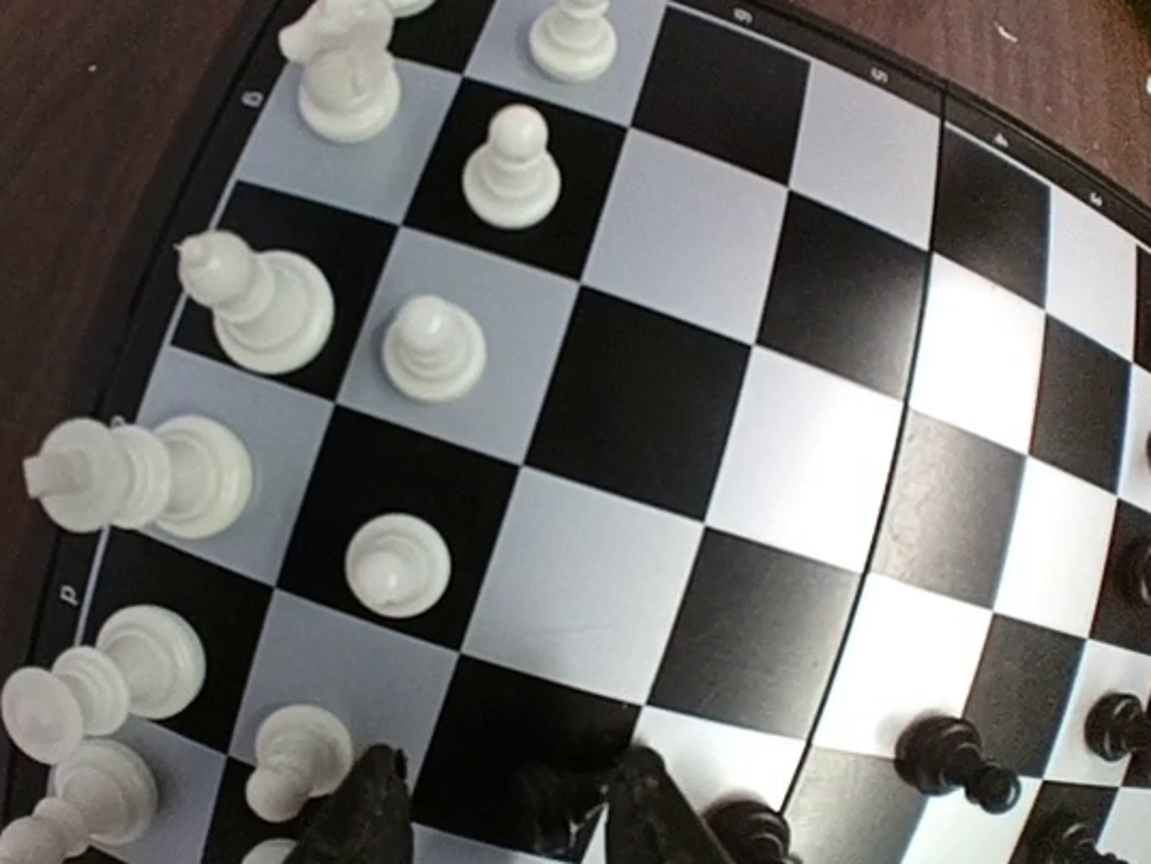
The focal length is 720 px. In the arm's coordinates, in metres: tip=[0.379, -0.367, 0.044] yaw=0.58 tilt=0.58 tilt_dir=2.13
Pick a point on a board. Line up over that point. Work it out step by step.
Board: pixel (789, 483)
Going straight down, the gripper lands at: (508, 747)
Offset right in the picture ~ 0.047 m
Offset up in the picture ~ 0.043 m
Picture right, in the arm's axes = (cos(yaw), sin(yaw)) = (cos(0.58), sin(0.58)) = (0.836, 0.548)
Picture up, in the arm's axes = (-sin(yaw), cos(yaw)) = (-0.548, 0.836)
Move = offset right * picture right + offset up * picture up = 0.047 * (0.836, 0.548) + 0.043 * (-0.548, 0.836) = (0.016, 0.062) m
New position = tip + move = (0.379, -0.367) + (0.016, 0.062) = (0.395, -0.305) m
Length of the move = sqrt(0.016**2 + 0.062**2) = 0.064 m
Lined up already (within 0.02 m)? 0.064 >= 0.02, so no
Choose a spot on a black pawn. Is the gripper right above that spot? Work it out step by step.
Black pawn: pixel (942, 760)
Going straight down, the gripper lands at: (508, 747)
Offset right in the picture ~ 0.077 m
Offset up in the picture ~ -0.008 m
Picture right, in the arm's axes = (cos(yaw), sin(yaw)) = (cos(0.58), sin(0.58)) = (0.836, 0.548)
Picture up, in the arm's axes = (-sin(yaw), cos(yaw)) = (-0.548, 0.836)
Move = offset right * picture right + offset up * picture up = 0.077 * (0.836, 0.548) + (-0.008) * (-0.548, 0.836) = (0.069, 0.036) m
New position = tip + move = (0.379, -0.367) + (0.069, 0.036) = (0.448, -0.331) m
Length of the move = sqrt(0.069**2 + 0.036**2) = 0.078 m
Lined up (within 0.02 m)? 0.078 >= 0.02, so no
